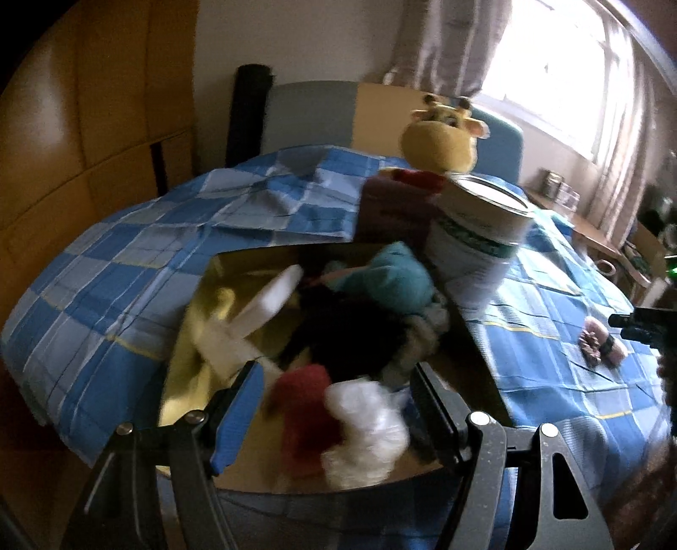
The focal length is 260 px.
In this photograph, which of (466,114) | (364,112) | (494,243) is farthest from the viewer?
(364,112)

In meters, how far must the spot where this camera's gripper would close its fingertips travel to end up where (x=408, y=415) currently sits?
0.106

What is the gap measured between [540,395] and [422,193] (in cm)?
31.1

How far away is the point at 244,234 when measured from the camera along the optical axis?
0.436 m

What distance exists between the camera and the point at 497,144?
0.792 meters

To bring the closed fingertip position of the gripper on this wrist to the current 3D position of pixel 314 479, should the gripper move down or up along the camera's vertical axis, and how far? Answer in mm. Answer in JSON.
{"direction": "down", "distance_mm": 112}

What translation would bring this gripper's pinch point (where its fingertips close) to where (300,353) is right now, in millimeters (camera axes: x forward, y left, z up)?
(105, 33, -19)

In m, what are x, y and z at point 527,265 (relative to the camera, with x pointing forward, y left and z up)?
(0.457, -0.419, 0.065)

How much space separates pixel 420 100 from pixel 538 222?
0.649 m

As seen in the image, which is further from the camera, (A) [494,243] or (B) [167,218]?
(B) [167,218]

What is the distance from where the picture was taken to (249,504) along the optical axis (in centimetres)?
14.8

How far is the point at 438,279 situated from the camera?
0.293 metres

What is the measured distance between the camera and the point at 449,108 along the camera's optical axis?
282 millimetres

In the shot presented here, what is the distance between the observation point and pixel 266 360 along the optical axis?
231mm

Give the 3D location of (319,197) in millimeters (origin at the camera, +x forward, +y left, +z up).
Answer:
(571, 40, 226)

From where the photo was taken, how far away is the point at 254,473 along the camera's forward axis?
16.7 cm

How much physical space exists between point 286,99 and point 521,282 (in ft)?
3.362

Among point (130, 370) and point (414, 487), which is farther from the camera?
point (130, 370)

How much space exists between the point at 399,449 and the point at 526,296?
38.2cm

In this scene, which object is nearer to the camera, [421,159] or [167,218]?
[421,159]

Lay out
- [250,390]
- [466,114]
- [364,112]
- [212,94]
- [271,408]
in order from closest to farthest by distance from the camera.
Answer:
1. [250,390]
2. [271,408]
3. [466,114]
4. [364,112]
5. [212,94]

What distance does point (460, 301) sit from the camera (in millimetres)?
302

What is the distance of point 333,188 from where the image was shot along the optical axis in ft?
1.970

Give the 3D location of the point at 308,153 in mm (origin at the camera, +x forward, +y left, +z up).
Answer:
(707, 84, 431)

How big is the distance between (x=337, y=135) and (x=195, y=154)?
854 millimetres

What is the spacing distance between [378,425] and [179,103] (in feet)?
4.803

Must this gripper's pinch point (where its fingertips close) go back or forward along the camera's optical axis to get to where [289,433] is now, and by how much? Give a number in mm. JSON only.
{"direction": "forward", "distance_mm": 46}
